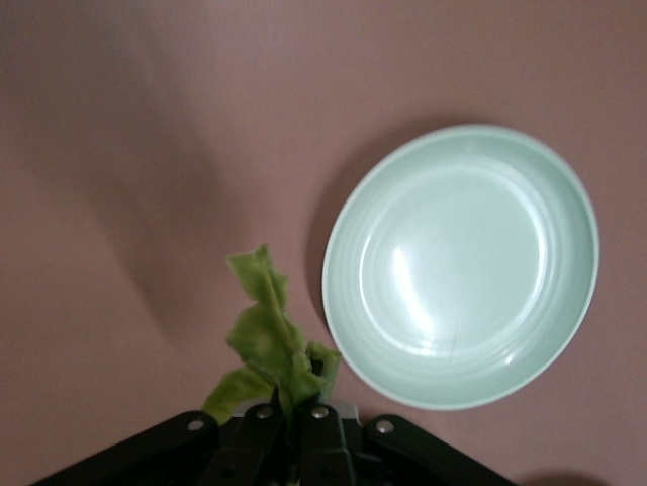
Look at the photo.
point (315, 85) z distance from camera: 0.253m
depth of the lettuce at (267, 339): 0.131m
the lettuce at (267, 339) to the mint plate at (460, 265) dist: 0.194m
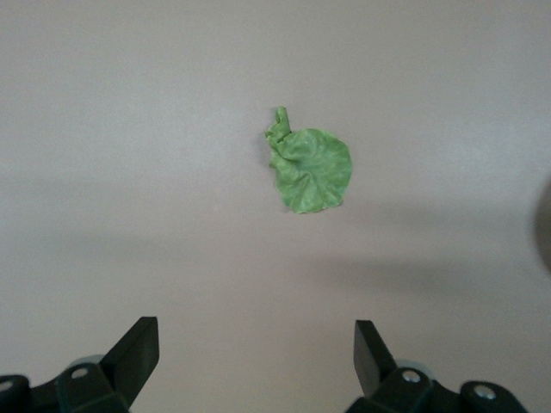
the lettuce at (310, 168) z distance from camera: 0.425m
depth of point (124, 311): 0.485m
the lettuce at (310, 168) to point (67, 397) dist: 0.363m
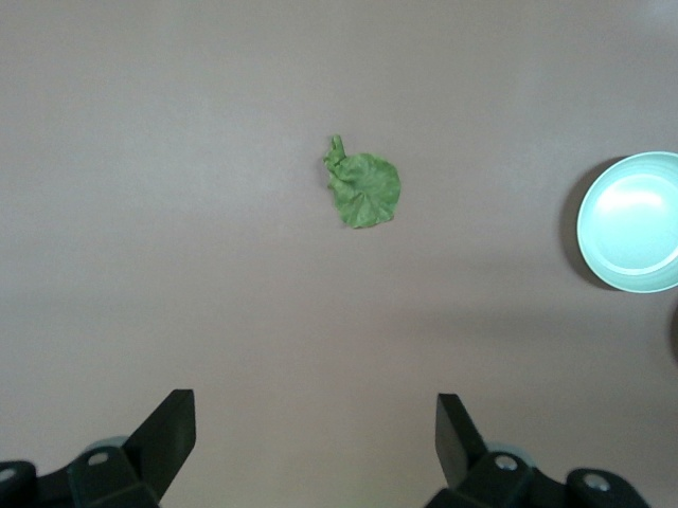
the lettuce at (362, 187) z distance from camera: 0.596m
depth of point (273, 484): 0.678m
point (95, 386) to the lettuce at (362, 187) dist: 0.541m
